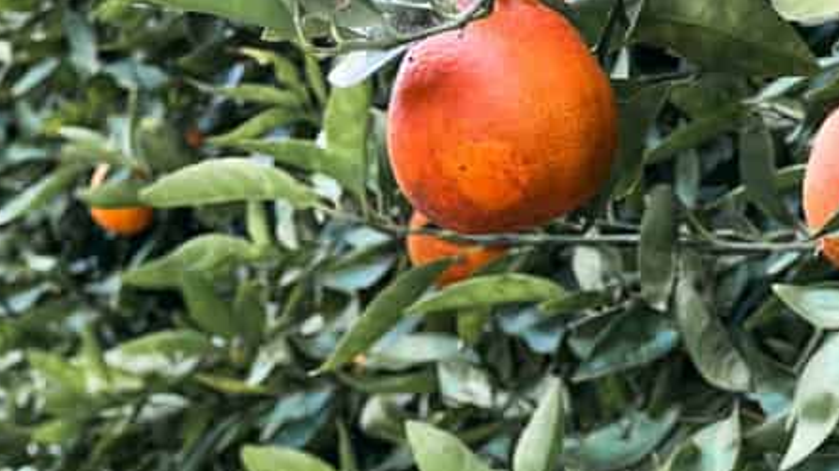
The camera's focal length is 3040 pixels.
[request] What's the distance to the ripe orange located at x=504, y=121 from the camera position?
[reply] 0.965m
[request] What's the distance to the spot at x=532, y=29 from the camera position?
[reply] 0.979m
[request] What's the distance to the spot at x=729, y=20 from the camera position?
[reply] 1.045m
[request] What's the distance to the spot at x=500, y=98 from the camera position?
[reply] 0.964m
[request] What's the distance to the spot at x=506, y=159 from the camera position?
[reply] 0.973m
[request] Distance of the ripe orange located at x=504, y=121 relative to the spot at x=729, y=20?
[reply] 0.118m
